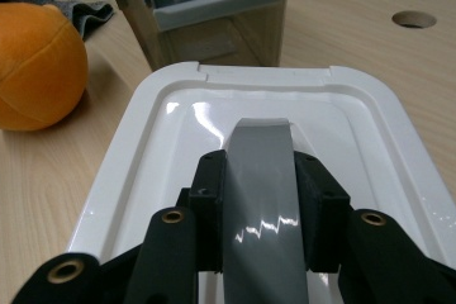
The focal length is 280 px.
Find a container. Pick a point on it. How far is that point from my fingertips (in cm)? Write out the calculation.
Where the fingertips would meet: at (251, 168), depth ~ 11.2 cm
Container: at (212, 32), depth ~ 22.9 cm
Ahead = object depth - fingertip depth = 22.9 - 11.2 = 11.7 cm
Right of the fingertips ~ -2.3 cm
Down from the fingertips ~ -10.6 cm
Distance = sqrt(ahead**2 + right**2 + down**2) = sqrt(11.7**2 + (-2.3)**2 + (-10.6)**2) = 16.0 cm
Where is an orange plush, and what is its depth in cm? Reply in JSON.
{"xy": [23, 48], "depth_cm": 22.2}
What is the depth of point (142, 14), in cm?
20.2
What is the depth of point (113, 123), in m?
0.281
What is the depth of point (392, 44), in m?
0.313
